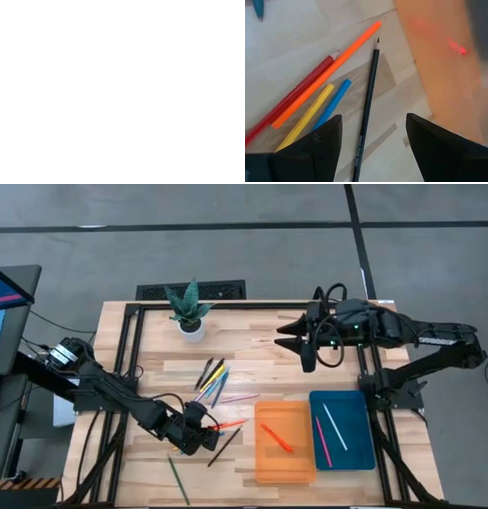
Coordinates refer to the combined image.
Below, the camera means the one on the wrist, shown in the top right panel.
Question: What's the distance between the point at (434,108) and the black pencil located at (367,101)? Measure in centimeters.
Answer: About 12.9 cm, straight-line.

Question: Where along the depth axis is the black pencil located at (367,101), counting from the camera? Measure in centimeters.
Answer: The depth is 19.1 cm.

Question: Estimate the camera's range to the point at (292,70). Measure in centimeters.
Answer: The camera is 14.7 cm from the point at (292,70).

